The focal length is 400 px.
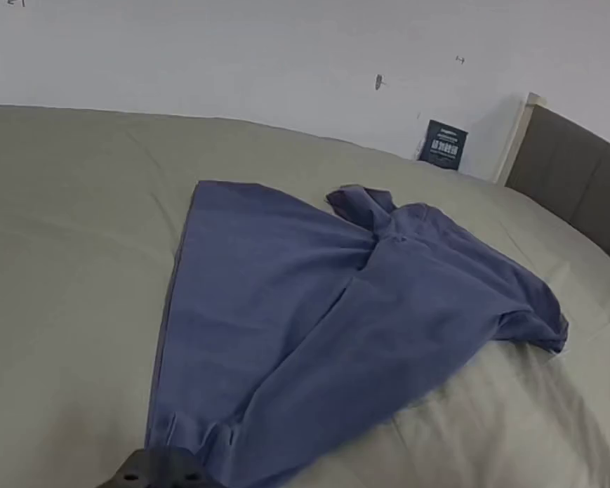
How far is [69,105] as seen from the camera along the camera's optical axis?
85.3 cm

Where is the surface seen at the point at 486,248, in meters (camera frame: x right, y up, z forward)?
(0.279, -0.002, 0.587)

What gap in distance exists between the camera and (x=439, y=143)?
4.256ft

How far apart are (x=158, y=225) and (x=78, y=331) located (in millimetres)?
184

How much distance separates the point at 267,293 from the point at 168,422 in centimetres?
16.4

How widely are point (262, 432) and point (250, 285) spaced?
0.503 ft

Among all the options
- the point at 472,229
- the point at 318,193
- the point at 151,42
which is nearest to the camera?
the point at 318,193

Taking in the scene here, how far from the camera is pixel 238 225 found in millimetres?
448

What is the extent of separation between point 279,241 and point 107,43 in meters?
0.752

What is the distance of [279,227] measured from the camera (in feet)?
1.550

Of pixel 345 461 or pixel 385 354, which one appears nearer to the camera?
pixel 345 461

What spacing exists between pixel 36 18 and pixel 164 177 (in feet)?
2.130

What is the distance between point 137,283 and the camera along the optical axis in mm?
325

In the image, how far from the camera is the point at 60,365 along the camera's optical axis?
0.735ft

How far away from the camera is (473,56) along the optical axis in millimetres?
1178

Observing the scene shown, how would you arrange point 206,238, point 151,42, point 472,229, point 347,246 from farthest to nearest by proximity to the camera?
point 151,42, point 472,229, point 347,246, point 206,238

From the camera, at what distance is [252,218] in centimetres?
47.2

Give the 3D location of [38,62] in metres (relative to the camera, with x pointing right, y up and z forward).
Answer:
(-0.615, 0.479, 0.771)

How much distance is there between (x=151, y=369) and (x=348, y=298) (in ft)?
0.664

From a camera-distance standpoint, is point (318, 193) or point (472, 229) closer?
point (318, 193)

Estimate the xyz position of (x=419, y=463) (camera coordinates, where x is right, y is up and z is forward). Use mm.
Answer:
(97, -156, 270)

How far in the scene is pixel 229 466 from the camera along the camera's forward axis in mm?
210
